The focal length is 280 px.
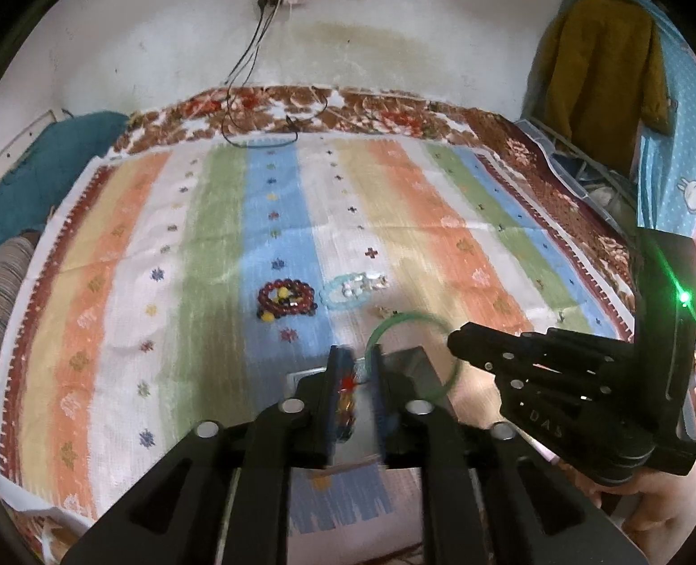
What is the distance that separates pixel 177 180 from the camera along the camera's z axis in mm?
493

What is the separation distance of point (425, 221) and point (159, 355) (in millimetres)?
489

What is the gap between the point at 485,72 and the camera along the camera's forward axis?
834 millimetres

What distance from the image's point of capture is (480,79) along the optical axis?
86.1 centimetres

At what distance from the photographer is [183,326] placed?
301 mm

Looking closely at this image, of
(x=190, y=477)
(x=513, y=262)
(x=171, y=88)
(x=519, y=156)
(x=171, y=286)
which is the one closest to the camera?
(x=190, y=477)

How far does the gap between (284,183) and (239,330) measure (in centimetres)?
33.4

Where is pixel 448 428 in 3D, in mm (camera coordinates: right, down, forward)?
(27, 39, 62)

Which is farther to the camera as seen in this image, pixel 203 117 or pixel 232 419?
pixel 203 117

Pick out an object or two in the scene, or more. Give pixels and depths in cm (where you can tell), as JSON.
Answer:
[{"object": "dark red bead bracelet", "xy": [285, 299]}, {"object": "striped bedspread", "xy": [126, 261], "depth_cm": 34.4}, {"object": "grey box", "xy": [408, 364], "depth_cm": 27.4}, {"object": "multicoloured glass-bead bracelet", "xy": [345, 398]}, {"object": "pale blue bracelet", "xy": [350, 290]}]

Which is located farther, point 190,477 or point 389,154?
point 389,154

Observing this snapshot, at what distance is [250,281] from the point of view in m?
0.367

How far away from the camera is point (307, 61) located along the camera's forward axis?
738 millimetres

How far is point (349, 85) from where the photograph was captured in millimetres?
844

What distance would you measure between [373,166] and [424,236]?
25.6cm

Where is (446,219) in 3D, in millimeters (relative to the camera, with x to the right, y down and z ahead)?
(199, -128, 524)

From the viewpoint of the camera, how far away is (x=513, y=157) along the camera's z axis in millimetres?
880

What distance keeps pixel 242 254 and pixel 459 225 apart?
41.2cm
